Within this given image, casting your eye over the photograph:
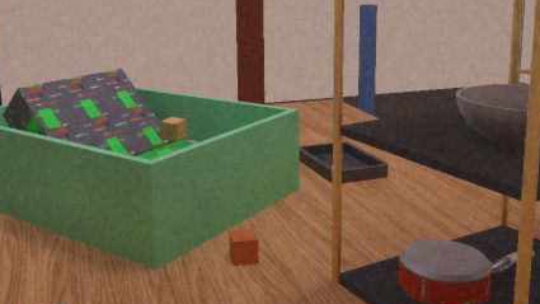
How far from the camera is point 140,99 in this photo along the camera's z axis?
1.016m

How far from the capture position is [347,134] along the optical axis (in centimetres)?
61.1

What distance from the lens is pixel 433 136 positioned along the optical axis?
582 mm

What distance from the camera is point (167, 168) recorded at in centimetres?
68.0

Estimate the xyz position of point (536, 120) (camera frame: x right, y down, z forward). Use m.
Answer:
(0.176, -0.022, 0.426)

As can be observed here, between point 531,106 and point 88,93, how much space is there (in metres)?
0.698

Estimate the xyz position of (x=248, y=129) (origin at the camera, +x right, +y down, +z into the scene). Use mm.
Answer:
(-28, -30, 798)

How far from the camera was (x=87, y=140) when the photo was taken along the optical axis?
35.27 inches

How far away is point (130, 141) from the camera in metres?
0.947

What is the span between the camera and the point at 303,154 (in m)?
1.044

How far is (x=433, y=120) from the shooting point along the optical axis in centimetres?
64.1

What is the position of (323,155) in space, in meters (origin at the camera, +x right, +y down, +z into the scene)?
(0.089, 0.005, 1.079)

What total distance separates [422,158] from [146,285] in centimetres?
31.5

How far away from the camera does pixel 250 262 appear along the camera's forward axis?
2.313ft
